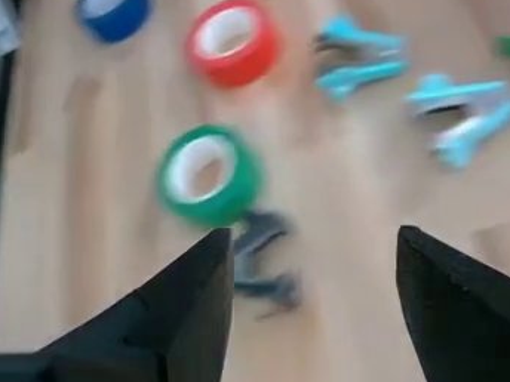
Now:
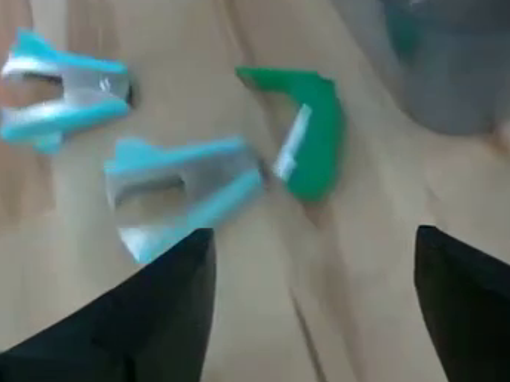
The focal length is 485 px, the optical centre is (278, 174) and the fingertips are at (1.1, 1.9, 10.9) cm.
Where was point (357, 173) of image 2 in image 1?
out of view
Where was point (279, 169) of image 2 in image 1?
out of view
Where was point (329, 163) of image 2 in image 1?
out of view
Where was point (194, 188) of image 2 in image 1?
[479, 111]
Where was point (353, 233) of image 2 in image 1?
out of view
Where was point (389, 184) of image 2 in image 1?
out of view
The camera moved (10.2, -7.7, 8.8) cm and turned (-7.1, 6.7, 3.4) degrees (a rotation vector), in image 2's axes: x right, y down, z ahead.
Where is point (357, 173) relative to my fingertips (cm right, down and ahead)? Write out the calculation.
Same point in image 1: out of view, so can't triangulate
Estimated depth ~ 17.4 cm
Right of the camera = (x - centre x) * depth / focal length = (357 - 278) * 17.4 / 485 = 2.8 cm
Down from the camera = (y - centre y) * depth / focal length = (173 - 174) * 17.4 / 485 = 0.0 cm
From the fingertips = (right, down, depth) - fingertips = (2.8, 0.0, 17.4) - (1.1, 1.9, 10.9) = (1.7, -1.9, 6.5) cm
Between the fingers? no
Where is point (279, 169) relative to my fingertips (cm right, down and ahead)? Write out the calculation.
Same point in image 1: out of view, so can't triangulate
Estimated depth ~ 17.6 cm
Right of the camera = (x - centre x) * depth / focal length = (279 - 278) * 17.6 / 485 = 0.0 cm
Down from the camera = (y - centre y) * depth / focal length = (169 - 174) * 17.6 / 485 = -0.2 cm
From the fingertips = (right, down, depth) - fingertips = (0.0, -0.2, 17.6) - (1.1, 1.9, 10.9) = (-1.1, -2.1, 6.7) cm
Between the fingers? no
